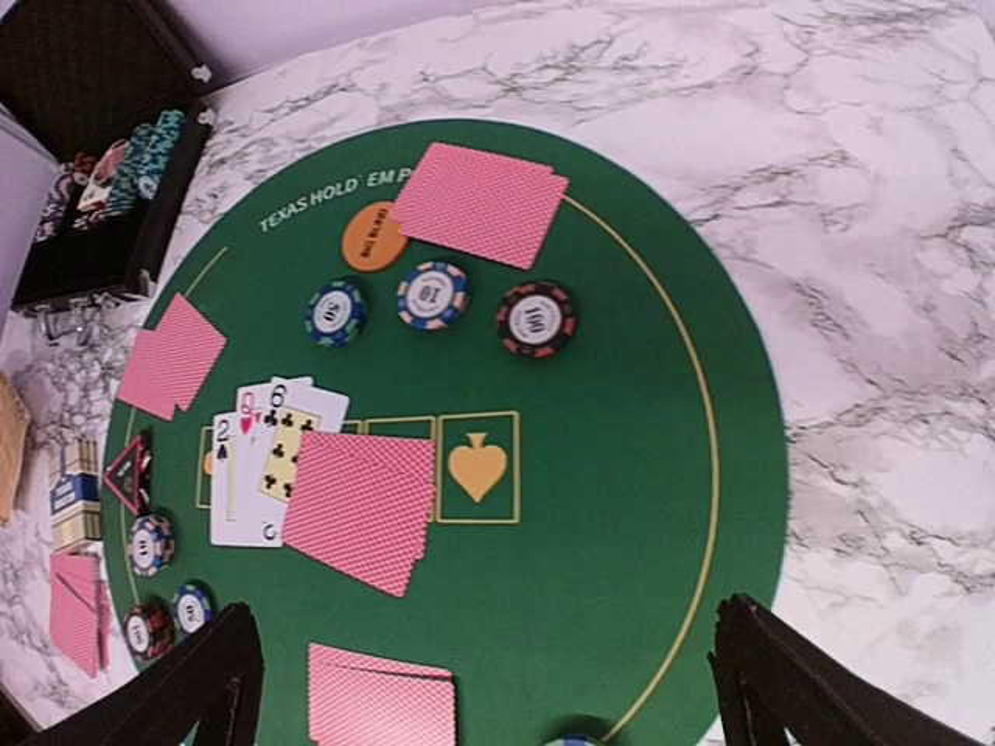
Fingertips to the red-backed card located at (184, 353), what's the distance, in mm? About 360 mm from the red-backed card located at (184, 353).
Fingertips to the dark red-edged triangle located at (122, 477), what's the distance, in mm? About 377 mm from the dark red-edged triangle located at (122, 477).
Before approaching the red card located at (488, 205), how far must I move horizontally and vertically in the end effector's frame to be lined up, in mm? The in-plane displacement from the gripper axis to the red card located at (488, 205) amounts to 3 mm to the right and 40 mm up.
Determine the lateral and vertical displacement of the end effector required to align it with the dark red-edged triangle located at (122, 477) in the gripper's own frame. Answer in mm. Aligning the claw with the dark red-edged triangle located at (122, 477) in the gripper frame takes 280 mm to the left and 138 mm down.
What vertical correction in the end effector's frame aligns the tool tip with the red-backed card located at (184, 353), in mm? In the end effector's frame, the vertical correction needed to align with the red-backed card located at (184, 353) is 61 mm down.
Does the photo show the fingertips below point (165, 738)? No.
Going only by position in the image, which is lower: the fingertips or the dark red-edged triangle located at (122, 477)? In the image, the fingertips appear lower than the dark red-edged triangle located at (122, 477).
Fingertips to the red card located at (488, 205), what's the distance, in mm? About 260 mm from the red card located at (488, 205).
